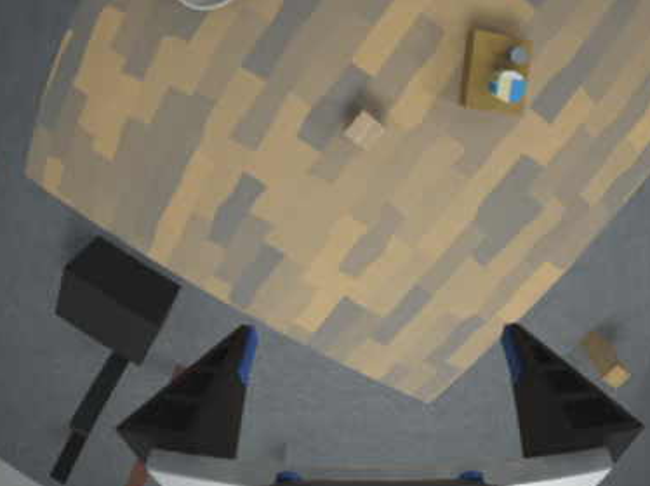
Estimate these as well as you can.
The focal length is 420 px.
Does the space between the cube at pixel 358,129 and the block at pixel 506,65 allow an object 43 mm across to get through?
yes
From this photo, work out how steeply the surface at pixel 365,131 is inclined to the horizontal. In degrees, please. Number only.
0
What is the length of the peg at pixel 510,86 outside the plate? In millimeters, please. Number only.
25
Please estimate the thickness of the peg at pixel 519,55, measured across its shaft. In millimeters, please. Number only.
19
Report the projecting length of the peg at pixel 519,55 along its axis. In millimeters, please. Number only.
17
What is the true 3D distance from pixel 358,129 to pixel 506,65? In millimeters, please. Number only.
176
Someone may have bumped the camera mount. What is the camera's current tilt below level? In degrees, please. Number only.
63
